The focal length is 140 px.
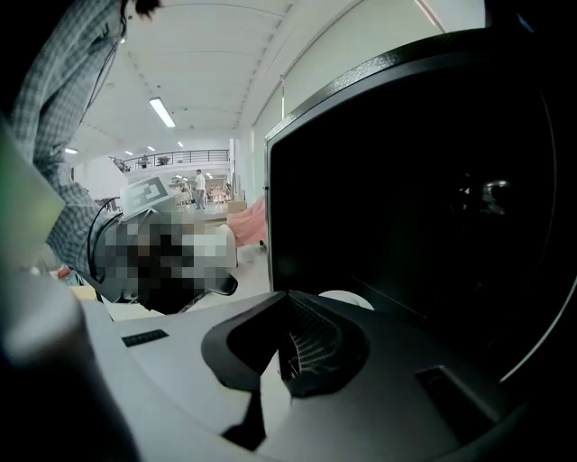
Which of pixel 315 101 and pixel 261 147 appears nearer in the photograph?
pixel 315 101

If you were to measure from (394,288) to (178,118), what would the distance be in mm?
3895

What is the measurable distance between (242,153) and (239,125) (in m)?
0.78

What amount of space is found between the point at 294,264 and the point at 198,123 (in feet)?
12.41

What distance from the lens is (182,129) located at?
2325 millimetres

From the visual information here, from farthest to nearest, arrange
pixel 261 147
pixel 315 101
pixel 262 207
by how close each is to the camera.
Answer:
pixel 261 147
pixel 262 207
pixel 315 101

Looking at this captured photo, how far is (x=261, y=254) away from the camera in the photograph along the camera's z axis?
6.181 feet

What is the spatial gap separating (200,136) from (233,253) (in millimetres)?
3355

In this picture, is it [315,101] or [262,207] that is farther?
[262,207]

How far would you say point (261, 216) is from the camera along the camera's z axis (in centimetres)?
164.0

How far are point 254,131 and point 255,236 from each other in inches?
94.73

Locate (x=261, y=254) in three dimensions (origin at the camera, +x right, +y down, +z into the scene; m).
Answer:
(-0.369, 0.405, 1.899)

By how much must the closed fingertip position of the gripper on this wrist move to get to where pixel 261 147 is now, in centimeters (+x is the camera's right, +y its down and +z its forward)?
(-47.1, -149.4, 219.3)

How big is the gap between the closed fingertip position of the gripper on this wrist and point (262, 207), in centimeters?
168.4

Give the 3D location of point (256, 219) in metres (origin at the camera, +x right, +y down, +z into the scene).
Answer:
(-0.368, -0.071, 1.626)

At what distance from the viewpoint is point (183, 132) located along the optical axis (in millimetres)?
2431

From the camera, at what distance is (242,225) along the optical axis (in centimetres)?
158.4

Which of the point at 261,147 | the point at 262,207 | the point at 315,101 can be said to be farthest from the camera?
the point at 261,147

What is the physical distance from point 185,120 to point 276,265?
3.67m

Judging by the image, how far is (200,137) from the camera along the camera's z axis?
2.77m

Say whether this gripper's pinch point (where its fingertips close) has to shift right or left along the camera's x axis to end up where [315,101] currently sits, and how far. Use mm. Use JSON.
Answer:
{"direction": "right", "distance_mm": 37}

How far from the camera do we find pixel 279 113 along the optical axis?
1517 millimetres

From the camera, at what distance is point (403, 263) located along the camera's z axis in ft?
0.89

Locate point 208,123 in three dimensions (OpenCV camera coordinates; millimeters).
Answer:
(-1834, -2403, 2494)

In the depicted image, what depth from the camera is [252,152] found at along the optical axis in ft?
9.17
